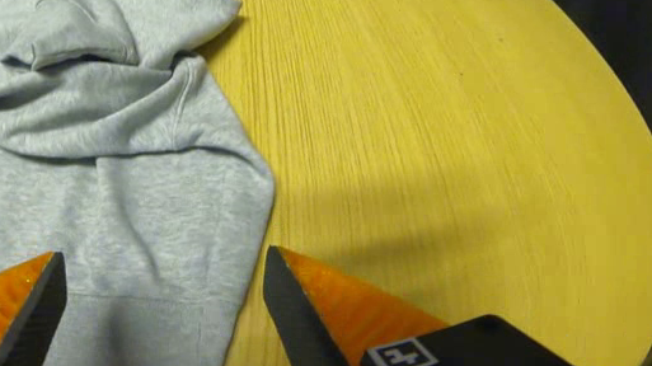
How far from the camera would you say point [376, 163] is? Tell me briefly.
The depth of point [376, 163] is 0.266 m.
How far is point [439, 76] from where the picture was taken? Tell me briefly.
From the lens, point [439, 76] is about 0.331 m away.
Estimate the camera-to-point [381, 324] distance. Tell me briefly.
The z-distance from the camera to point [381, 324] is 0.114 m.
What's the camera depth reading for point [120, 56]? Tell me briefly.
From where the picture was taken, point [120, 56] is about 0.216 m away.
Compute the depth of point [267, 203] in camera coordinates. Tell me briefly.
In this image, the depth of point [267, 203] is roughly 0.226 m.
